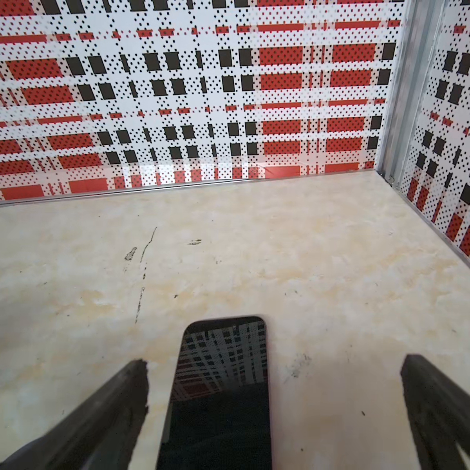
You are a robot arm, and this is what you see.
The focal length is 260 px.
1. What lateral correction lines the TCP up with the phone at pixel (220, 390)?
Left 4.0 centimetres.
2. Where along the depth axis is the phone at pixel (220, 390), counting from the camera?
19.5 centimetres.
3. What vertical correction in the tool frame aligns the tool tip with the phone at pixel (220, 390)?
Down 9.8 centimetres.
